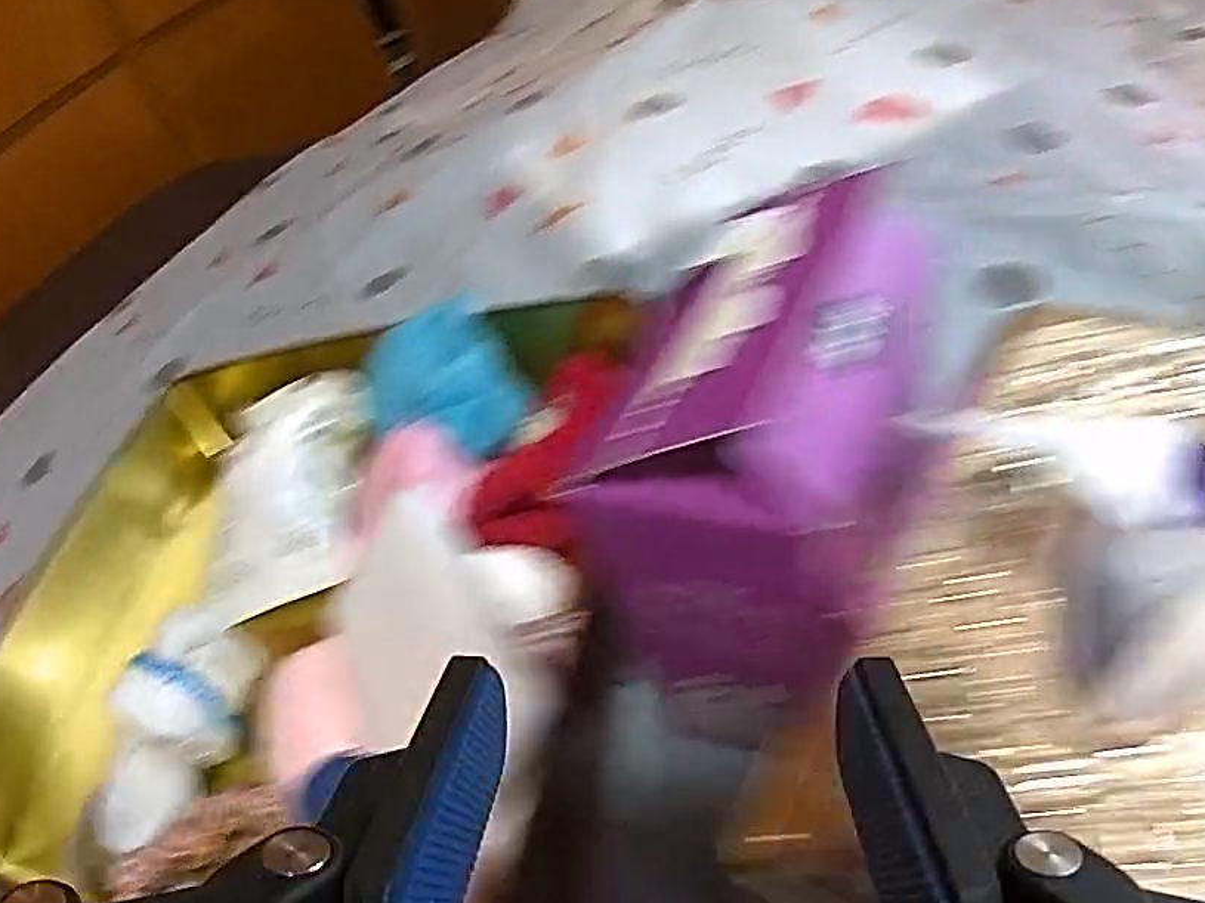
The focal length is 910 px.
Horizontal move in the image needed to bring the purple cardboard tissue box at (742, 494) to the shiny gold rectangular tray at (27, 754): left.
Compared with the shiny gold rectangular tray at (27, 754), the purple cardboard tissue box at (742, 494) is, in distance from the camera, closer.
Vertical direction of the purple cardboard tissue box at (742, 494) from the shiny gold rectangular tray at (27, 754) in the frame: up
